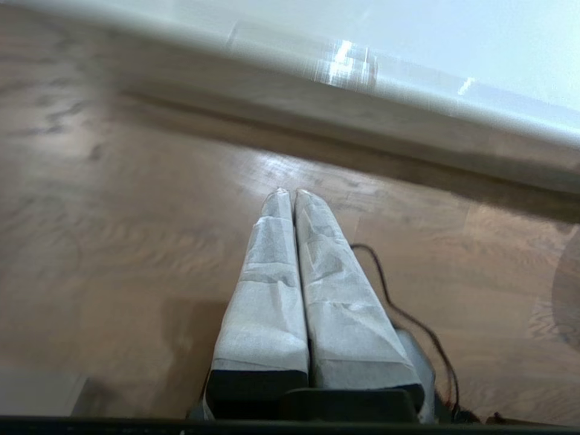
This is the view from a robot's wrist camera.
Is it the spot at pixel 478,27 or the spot at pixel 120,381 that's farther from the camera? Reply in plain English. the spot at pixel 120,381
I want to know how far the spot at pixel 96,368 is from the camera. Give it in inches. No need to be exact. Reply in plain English. Maybe 35 inches.
how far the spot at pixel 135,326 from the spot at pixel 480,313
Give it in inches. No need to be exact. Reply in plain English. Around 36 inches.
What's the z-distance of the spot at pixel 480,313 from the camera (inches)? No need to be exact. Reply in plain English. The spot at pixel 480,313 sits about 45 inches away.
What depth would a depth sensor at the camera report for the spot at pixel 135,326 (inches)? No need to be exact. Reply in plain English. That's 35 inches.
